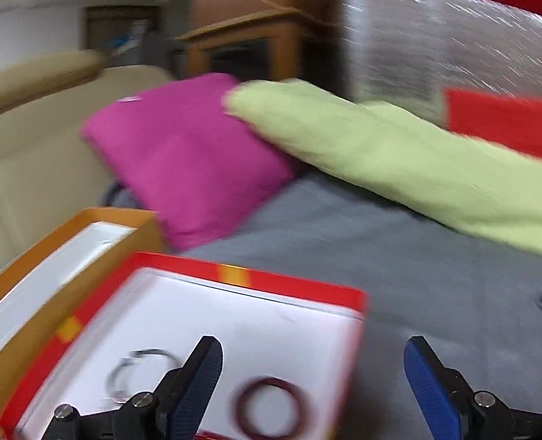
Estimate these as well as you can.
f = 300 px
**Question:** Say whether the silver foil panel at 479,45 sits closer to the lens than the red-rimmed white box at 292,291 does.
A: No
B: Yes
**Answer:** A

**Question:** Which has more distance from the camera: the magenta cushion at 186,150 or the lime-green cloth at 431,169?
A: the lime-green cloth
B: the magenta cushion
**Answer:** B

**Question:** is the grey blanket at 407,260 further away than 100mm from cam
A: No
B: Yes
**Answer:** B

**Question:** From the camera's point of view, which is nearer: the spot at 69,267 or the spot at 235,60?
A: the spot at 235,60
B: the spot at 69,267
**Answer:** B

